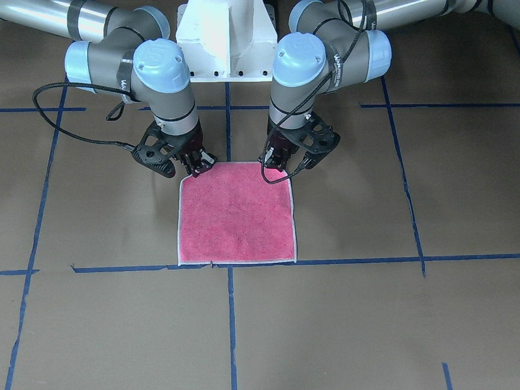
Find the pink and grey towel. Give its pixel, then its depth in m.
(228, 213), 0.884 m
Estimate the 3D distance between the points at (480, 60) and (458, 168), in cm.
35.4
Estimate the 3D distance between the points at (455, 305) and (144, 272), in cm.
62.4
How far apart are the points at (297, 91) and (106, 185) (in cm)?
48.4
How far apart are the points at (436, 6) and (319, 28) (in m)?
0.25
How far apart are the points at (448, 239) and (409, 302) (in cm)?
17.4
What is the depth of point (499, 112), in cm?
102.7
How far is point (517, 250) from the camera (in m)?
0.88
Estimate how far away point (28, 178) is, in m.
0.89
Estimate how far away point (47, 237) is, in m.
0.84
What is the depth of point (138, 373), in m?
0.75
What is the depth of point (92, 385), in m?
0.73
